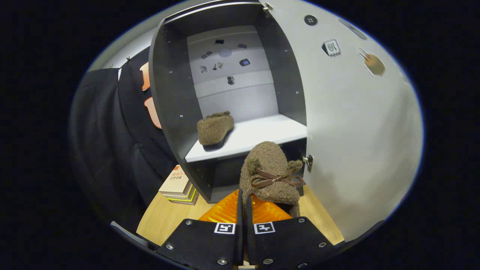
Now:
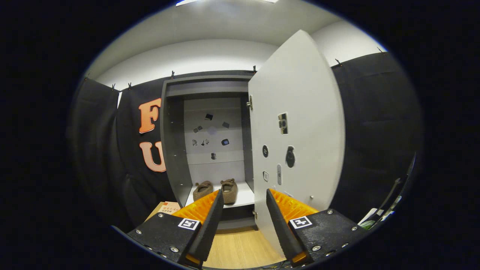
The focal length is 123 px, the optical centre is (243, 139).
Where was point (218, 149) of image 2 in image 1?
[237, 71]
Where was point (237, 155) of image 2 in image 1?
[263, 77]
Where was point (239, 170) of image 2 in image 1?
[270, 97]
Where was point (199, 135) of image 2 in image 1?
[209, 61]
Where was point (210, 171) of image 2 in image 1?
[229, 102]
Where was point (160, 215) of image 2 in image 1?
on the gripper
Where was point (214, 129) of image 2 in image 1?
[228, 51]
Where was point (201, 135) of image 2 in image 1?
[211, 59]
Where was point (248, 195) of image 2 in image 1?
[292, 124]
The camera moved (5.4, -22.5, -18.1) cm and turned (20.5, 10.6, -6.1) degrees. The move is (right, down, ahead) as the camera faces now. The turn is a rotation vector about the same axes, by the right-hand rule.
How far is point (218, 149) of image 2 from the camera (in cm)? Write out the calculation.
Same point in image 1: (237, 71)
Lens distortion: too large to triangulate
Estimated depth ≈ 71.3 cm
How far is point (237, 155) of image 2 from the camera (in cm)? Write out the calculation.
Same point in image 1: (263, 77)
Lens distortion: too large to triangulate
Estimated depth ≈ 73.6 cm
